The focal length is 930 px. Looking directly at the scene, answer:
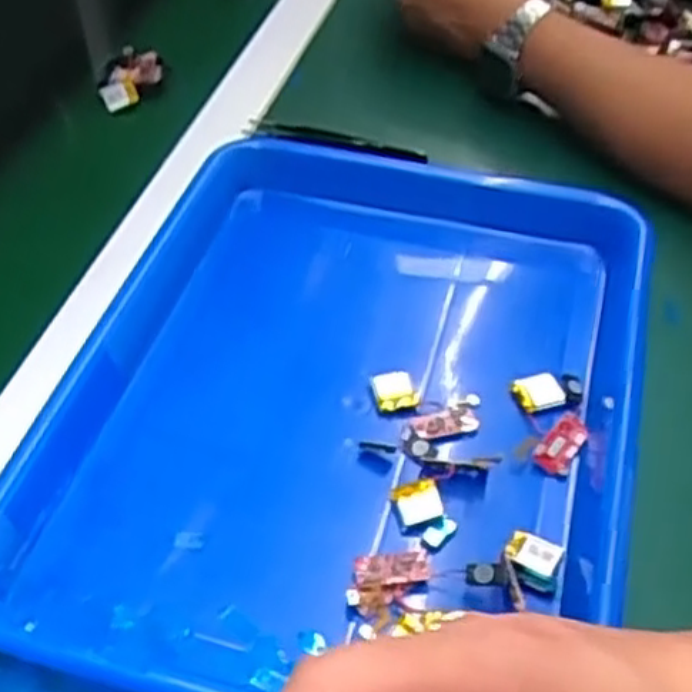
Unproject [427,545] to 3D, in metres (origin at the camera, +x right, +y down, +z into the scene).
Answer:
(0.034, 0.083, 0.388)

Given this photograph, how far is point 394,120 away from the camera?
65.7cm

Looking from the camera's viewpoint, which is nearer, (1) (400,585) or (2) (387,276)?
(1) (400,585)

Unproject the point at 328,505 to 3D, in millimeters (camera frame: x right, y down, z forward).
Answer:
(-8, 71, 416)

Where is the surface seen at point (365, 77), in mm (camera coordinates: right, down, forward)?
(13, -187, 661)

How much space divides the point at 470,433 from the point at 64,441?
183mm

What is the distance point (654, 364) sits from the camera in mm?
470

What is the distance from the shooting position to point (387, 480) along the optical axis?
416mm

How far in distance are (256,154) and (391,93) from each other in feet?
0.512

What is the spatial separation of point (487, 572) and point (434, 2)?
41.3cm

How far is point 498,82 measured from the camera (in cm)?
63.1

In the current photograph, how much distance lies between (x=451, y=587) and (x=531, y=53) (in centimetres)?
35.0

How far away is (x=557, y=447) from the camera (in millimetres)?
420

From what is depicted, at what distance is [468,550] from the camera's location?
0.384m

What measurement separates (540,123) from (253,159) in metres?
0.196

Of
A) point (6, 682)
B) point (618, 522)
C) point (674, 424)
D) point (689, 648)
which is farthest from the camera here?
point (674, 424)

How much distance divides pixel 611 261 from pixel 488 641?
1.073 feet

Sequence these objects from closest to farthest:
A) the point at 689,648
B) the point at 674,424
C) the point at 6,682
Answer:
the point at 689,648, the point at 6,682, the point at 674,424

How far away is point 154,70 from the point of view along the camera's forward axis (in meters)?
0.637

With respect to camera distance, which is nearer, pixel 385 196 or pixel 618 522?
pixel 618 522

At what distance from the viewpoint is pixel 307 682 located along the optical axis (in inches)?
8.80

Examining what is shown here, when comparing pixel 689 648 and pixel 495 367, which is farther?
pixel 495 367

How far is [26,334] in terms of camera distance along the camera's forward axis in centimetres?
156.8
